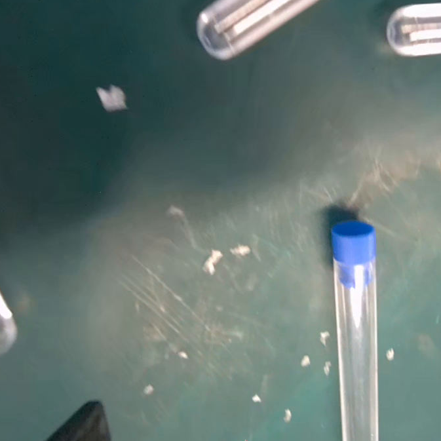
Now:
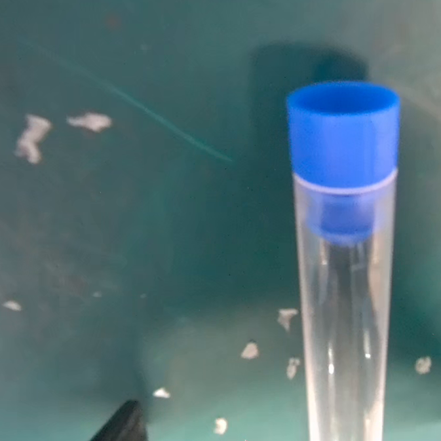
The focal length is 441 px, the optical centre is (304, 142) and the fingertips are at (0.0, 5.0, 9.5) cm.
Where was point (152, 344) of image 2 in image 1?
[255, 366]
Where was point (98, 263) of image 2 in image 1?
[233, 322]
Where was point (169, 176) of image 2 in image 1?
[274, 271]
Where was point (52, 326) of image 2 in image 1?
[202, 364]
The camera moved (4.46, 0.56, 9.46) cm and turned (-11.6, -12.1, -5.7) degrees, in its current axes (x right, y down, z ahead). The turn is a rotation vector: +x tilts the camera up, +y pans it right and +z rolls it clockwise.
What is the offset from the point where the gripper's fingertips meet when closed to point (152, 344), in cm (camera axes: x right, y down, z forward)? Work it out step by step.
In image 1: (255, 366)
Lens distortion: small
With the camera's turn undone = (255, 366) rotated by (11.6, 12.1, 5.7) degrees = (333, 261)
Parallax in x = 333 - 152 = 181 px
Pixels from centre = 333 - 304 = 29 px
Depth = (focal length · move right - pixels from centre · move ahead) / parallax = (441 · 4.46 - 29 · 9.46) / 181 = (1966.86 - 274.34) / 181 = 1692.52 / 181 = 9.4 cm
Right of the camera ≈ -3.2 cm
Down from the camera ≈ 4.0 cm
Offset = (right, down, depth) - fingertips = (-3.2, 4.0, 9.4) - (0.0, 5.0, 9.5) = (-3.2, -1.0, -0.1) cm
Is that point where the fingertips would close? maybe
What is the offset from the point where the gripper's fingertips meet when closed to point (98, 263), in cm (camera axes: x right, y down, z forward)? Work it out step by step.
In image 1: (233, 322)
Lens distortion: small
With the camera's turn undone = (233, 322) rotated by (11.6, 12.1, 5.7) degrees = (316, 220)
Parallax in x = 316 - 98 = 218 px
Pixels from centre = 316 - 304 = 12 px
Depth = (focal length · move right - pixels from centre · move ahead) / parallax = (441 · 4.46 - 12 · 9.46) / 218 = (1966.86 - 113.52) / 218 = 1853.34 / 218 = 8.5 cm
Right of the camera = (x - centre x) · depth / focal length = (98 - 304) · 8.5 / 441 = -4.0 cm
Down from the camera = (y - centre y) · depth / focal length = (263 - 142) · 8.5 / 441 = 2.3 cm
Offset = (right, down, depth) - fingertips = (-4.0, 2.3, 8.5) - (0.0, 5.0, 9.5) = (-4.0, -2.7, -1.0) cm
Is that point where the fingertips would close? no
